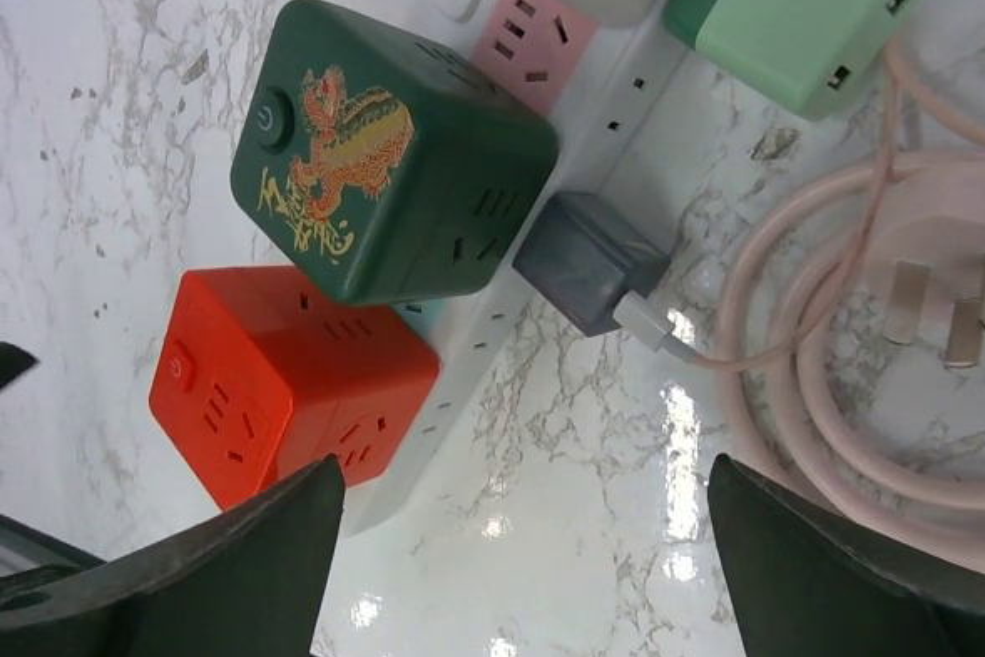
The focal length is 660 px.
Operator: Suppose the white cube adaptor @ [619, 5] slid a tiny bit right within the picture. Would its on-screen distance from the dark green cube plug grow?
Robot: Yes
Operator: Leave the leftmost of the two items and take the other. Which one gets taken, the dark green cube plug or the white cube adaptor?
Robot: The white cube adaptor
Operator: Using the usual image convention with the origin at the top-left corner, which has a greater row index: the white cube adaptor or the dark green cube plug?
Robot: The dark green cube plug
